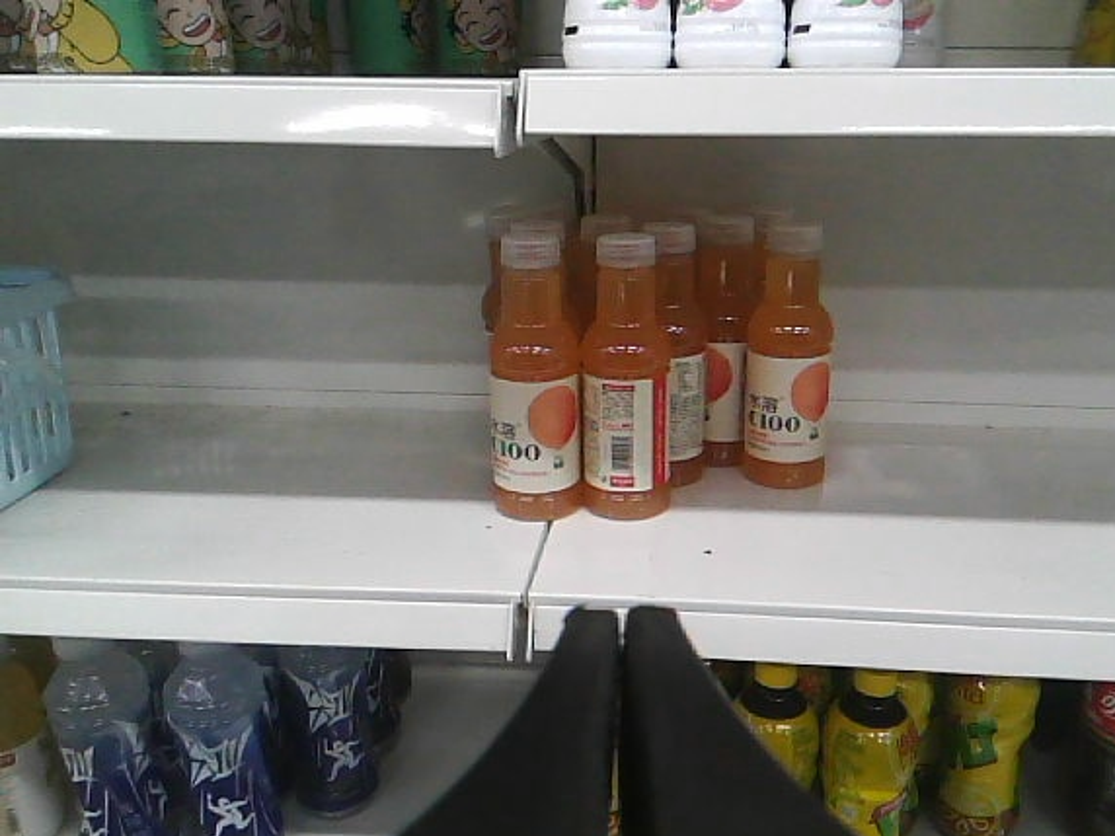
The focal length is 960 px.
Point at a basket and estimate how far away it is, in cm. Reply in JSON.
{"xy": [36, 439], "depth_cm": 72.1}
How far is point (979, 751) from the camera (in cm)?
75.5
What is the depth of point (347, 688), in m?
0.803
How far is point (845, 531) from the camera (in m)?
0.671
